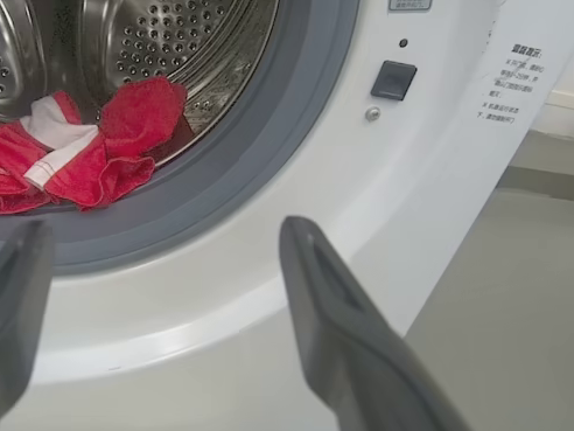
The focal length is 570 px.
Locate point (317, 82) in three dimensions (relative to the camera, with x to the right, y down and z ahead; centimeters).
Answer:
(1.8, -7.7, 33.4)

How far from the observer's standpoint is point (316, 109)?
345 mm

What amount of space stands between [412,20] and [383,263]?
0.551 feet

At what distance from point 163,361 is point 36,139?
7.34 inches

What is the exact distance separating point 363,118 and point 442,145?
2.00 inches

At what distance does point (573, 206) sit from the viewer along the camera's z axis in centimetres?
151.6

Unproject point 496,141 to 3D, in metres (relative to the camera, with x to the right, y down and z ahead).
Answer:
(0.128, -0.047, 0.386)

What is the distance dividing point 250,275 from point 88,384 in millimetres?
140

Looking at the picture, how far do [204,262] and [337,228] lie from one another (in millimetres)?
92

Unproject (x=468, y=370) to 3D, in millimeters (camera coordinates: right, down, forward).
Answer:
(251, 218, 917)

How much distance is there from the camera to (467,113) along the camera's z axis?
0.363 meters

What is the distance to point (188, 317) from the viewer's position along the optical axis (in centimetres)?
41.3

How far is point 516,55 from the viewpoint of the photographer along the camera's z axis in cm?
34.8

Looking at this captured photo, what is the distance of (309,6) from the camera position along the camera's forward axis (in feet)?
1.009

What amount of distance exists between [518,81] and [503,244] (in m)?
0.950

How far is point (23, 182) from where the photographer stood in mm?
366

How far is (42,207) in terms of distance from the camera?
0.377 m

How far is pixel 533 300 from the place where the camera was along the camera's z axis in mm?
1126
